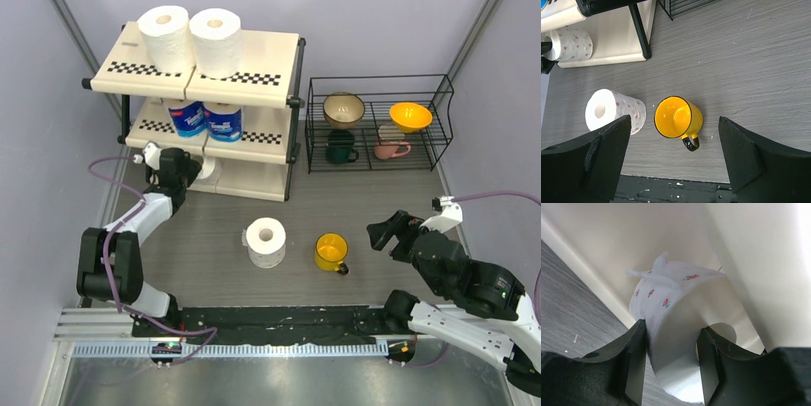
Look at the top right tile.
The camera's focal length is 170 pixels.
The yellow mug at (677, 117) and the spot at (619, 193) are 27.7 cm apart.
The spot at (591, 75) and the spot at (721, 149) are 53.7 cm apart.
The spot at (783, 73) and the spot at (634, 72) are 40.3 cm apart.
